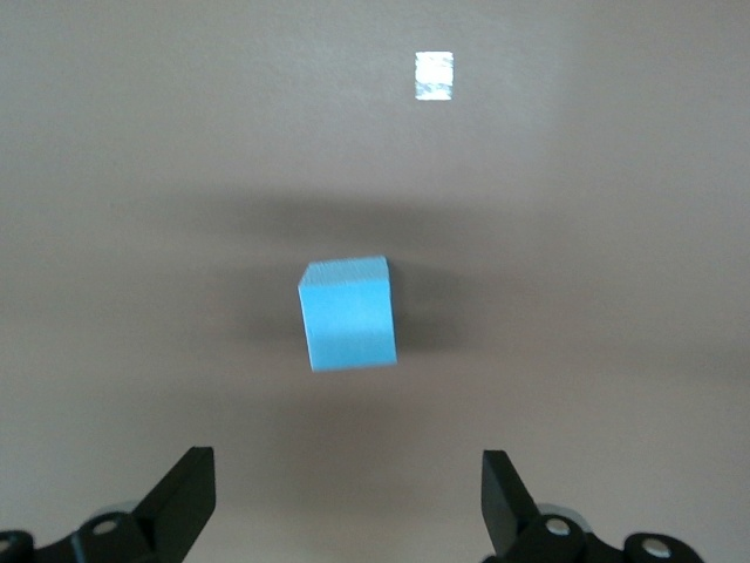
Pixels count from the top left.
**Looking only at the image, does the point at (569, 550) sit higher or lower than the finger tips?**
lower

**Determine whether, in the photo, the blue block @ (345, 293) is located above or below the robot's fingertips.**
above

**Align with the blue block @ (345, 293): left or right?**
left

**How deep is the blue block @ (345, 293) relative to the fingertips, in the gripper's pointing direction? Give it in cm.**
13

